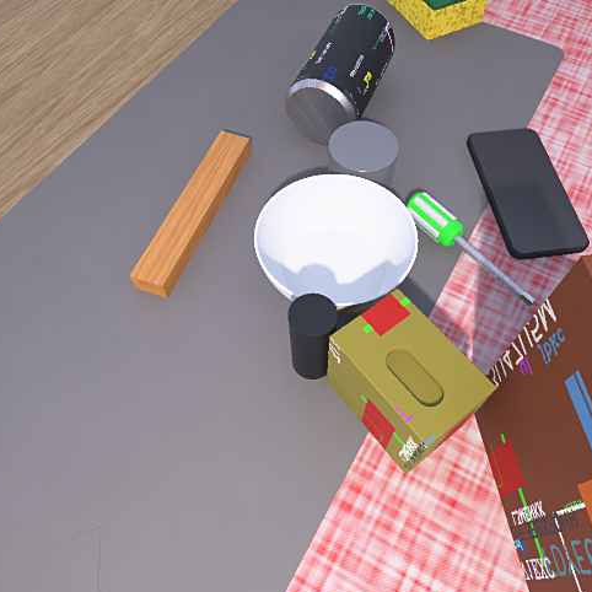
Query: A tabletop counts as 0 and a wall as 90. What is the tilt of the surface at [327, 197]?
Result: 69 degrees
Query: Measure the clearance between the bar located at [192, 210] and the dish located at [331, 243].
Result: 2.3 inches
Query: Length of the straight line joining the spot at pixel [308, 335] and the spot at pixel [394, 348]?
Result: 2.0 inches
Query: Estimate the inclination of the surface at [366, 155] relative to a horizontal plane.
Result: 0 degrees
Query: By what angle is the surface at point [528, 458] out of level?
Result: 90 degrees
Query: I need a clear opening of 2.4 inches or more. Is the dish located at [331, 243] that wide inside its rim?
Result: yes
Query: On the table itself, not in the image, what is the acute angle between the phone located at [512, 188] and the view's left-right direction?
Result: 83 degrees
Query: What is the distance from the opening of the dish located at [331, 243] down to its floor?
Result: 1.7 inches
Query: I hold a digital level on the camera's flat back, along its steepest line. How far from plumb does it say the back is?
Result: 59 degrees
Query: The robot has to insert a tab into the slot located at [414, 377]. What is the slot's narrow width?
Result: 0.7 inches
